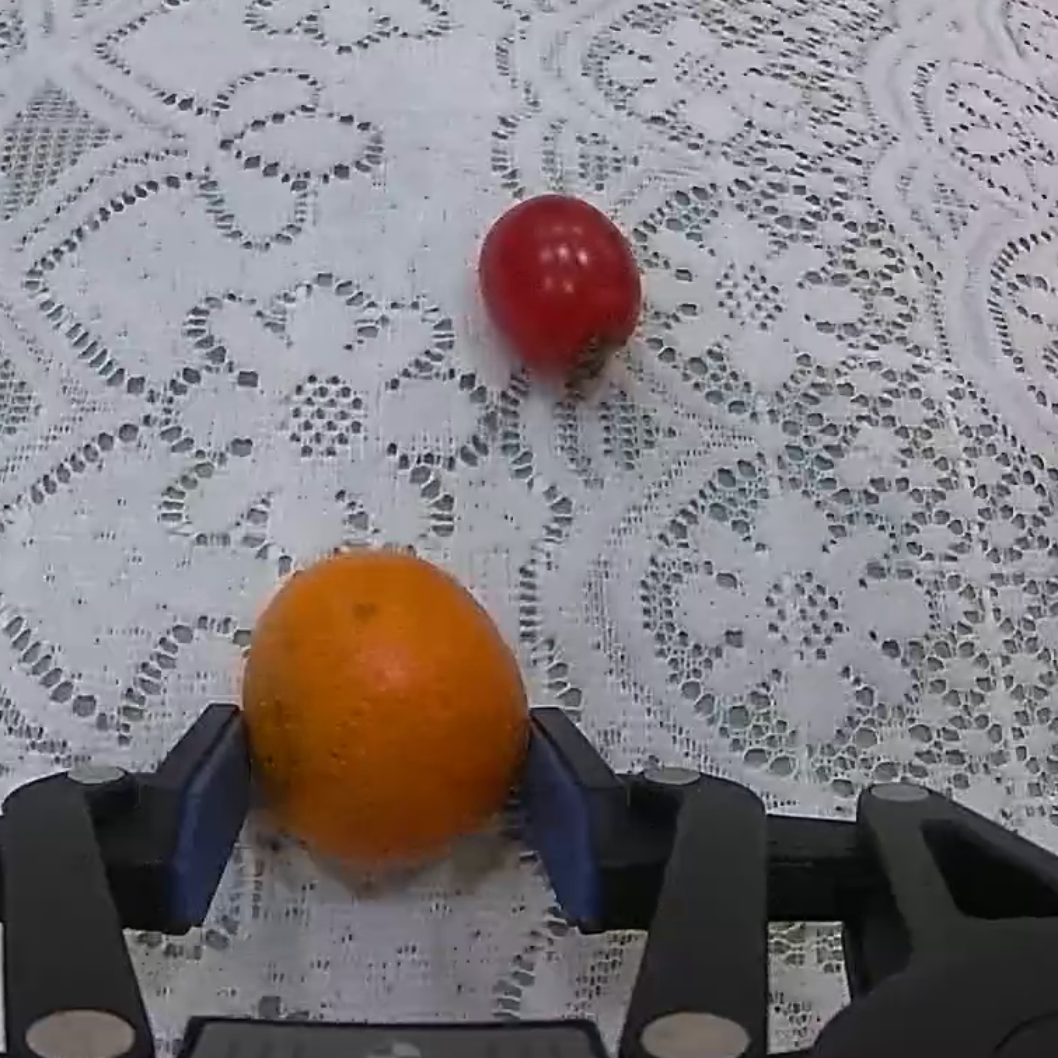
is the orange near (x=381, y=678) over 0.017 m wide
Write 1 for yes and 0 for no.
1
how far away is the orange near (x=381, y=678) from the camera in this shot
0.132 m
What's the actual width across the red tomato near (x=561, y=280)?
0.030 m
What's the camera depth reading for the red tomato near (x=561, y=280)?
0.188 m
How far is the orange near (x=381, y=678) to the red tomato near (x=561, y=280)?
0.090 m
